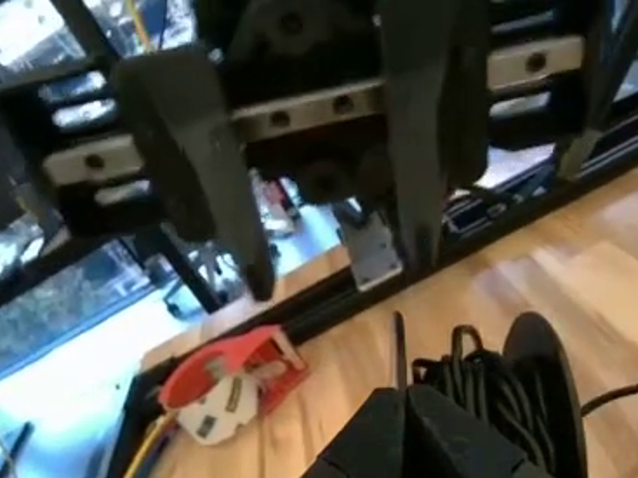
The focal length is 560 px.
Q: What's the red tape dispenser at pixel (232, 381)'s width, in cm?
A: ~12.3 centimeters
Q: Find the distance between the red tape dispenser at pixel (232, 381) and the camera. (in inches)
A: ~20.1 inches
